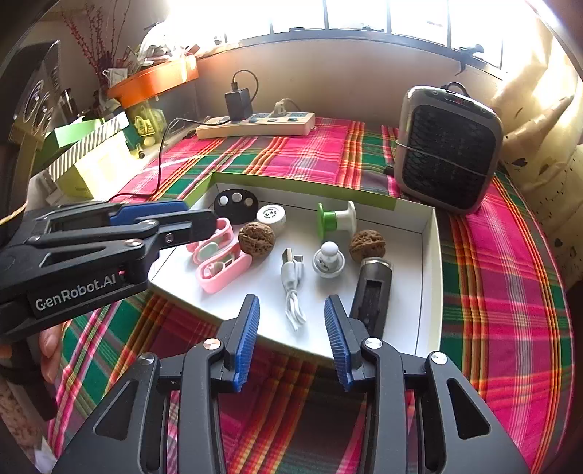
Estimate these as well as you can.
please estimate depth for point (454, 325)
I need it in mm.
135 mm, roughly.

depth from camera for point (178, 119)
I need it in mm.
Roughly 496 mm.

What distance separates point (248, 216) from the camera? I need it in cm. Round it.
Close to 22 cm.

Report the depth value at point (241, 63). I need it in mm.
It's roughly 434 mm from the lens.

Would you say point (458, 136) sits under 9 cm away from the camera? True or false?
false

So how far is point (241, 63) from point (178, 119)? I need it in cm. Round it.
23 cm

